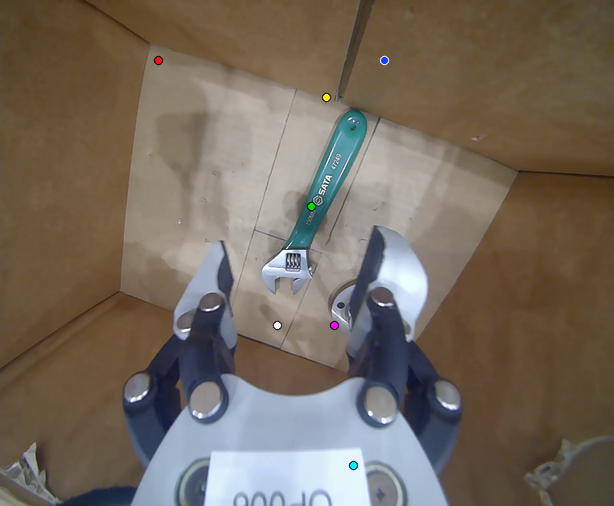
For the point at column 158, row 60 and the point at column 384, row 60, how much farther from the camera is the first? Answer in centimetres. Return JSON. {"result_cm": 7.2}
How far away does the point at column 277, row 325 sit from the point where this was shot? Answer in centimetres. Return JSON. {"result_cm": 21.2}
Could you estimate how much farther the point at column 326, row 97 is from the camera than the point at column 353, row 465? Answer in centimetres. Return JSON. {"result_cm": 10.0}
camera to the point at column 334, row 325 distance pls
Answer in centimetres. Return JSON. {"result_cm": 20.5}
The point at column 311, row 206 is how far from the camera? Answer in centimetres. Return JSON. {"result_cm": 17.0}
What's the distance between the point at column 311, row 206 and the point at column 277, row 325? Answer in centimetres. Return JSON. {"result_cm": 11.4}
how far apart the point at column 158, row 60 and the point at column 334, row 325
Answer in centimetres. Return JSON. {"result_cm": 24.7}
